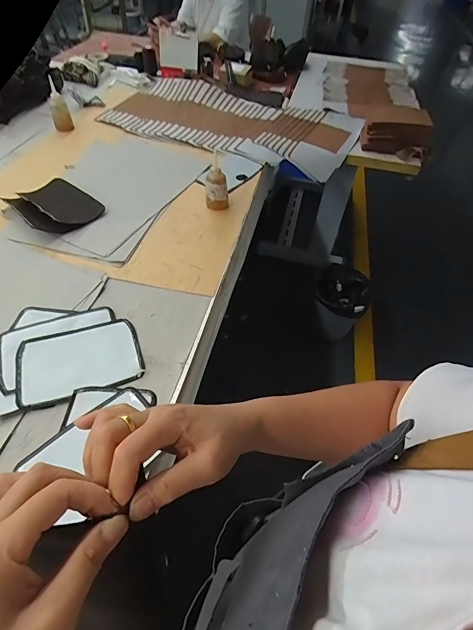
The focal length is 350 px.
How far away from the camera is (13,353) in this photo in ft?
2.178

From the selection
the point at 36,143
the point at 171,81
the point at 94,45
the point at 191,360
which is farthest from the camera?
the point at 94,45

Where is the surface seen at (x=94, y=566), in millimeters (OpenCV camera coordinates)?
(-75, 133, 186)

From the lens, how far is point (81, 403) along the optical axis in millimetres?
623

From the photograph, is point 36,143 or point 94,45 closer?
point 36,143

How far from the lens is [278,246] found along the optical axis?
1.876 metres

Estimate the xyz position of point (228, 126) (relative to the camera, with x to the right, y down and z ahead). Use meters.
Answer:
(-0.028, -0.698, 1.306)

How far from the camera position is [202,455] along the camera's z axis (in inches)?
9.23

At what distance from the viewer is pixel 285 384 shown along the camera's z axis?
5.225 ft

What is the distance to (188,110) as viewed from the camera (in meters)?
1.363

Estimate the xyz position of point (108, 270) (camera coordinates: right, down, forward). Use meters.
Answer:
(-0.299, -0.104, 0.822)

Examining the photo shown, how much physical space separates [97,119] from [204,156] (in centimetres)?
42.7

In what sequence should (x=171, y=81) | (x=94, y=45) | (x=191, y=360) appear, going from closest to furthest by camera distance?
(x=191, y=360) < (x=171, y=81) < (x=94, y=45)

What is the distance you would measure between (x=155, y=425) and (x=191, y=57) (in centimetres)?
165.4

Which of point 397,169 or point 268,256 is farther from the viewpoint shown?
point 268,256

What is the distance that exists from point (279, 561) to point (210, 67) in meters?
1.706

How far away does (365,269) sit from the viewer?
1.926m

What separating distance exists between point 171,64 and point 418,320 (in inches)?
60.76

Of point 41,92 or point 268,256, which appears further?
point 268,256

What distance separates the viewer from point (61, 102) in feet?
3.755

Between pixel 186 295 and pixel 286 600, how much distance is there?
674 millimetres

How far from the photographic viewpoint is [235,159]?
45.11 inches

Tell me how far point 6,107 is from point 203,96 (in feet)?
2.237
